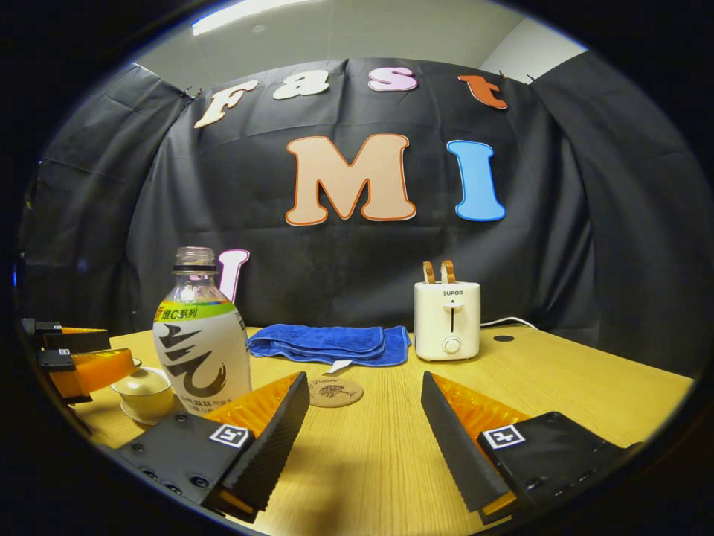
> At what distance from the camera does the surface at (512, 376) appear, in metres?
0.276 metres
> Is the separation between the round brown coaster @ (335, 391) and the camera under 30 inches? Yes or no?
yes
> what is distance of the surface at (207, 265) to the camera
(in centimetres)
11.8 centimetres
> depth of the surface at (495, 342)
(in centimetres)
45.5 centimetres
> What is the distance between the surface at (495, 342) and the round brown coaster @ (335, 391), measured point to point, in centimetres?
38.6 centimetres
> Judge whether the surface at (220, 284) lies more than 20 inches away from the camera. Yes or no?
yes
